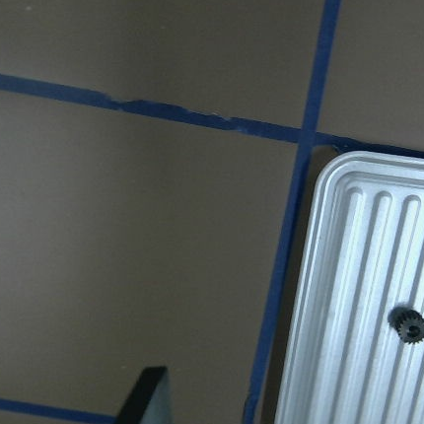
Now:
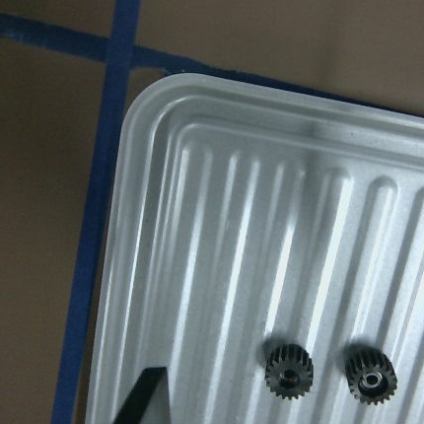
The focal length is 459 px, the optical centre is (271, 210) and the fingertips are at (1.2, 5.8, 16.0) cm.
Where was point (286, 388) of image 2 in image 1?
[411, 337]
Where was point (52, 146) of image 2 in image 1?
[262, 196]
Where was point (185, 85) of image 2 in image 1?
[353, 157]
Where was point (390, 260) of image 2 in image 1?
out of view
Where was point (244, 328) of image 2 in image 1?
[380, 302]
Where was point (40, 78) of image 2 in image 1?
[256, 155]
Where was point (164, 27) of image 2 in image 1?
[335, 120]
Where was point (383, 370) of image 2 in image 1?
out of view
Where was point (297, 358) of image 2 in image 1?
[416, 318]
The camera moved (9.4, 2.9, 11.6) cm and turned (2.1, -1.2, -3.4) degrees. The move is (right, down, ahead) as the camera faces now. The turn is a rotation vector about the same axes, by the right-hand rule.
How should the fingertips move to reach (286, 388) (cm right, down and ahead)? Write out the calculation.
Same point in image 1: (411, 337)
Lens distortion: small
Without the rotation = (411, 337) rotated by (-2.1, 1.2, 3.4) degrees = (415, 365)
Disparity in x = 415 − 286 = 129 px
Pixels from centre = 415 − 271 = 144 px
Depth = (focal length × move right − pixels from centre × move ahead) / disparity = (459 × 9.4 − 144 × 11.6) / 129 = (4314.6 − 1670.4) / 129 = 2644.2 / 129 = 20.5 cm
Right of the camera = (x − centre x) × depth / focal length = (286 − 271) × 20.5 / 459 = 0.7 cm
Down from the camera = (y − centre y) × depth / focal length = (388 − 210) × 20.5 / 459 = 7.9 cm
Offset = (right, down, depth) − fingertips = (0.7, 7.9, 20.5) − (1.2, 5.8, 16.0) = (-0.5, 2.1, 4.5) cm
Between the fingers? no
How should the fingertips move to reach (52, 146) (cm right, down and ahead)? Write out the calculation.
Same point in image 1: (262, 196)
Lens distortion: small
Without the rotation = (262, 196) rotated by (-2.1, 1.2, 3.4) degrees = (272, 213)
Disparity in x = 272 − 52 = 220 px
Pixels from centre = 272 − 271 = 1 px
Depth = (focal length × move right − pixels from centre × move ahead) / disparity = (459 × 9.4 − 1 × 11.6) / 220 = (4314.6 − 11.6) / 220 = 4303 / 220 = 19.6 cm
Right of the camera = (x − centre x) × depth / focal length = (52 − 271) × 19.6 / 459 = -9.4 cm
Down from the camera = (y − centre y) × depth / focal length = (146 − 210) × 19.6 / 459 = -2.7 cm
Offset = (right, down, depth) − fingertips = (-9.4, -2.7, 19.6) − (1.2, 5.8, 16.0) = (-10.6, -8.5, 3.6) cm
Between the fingers? no
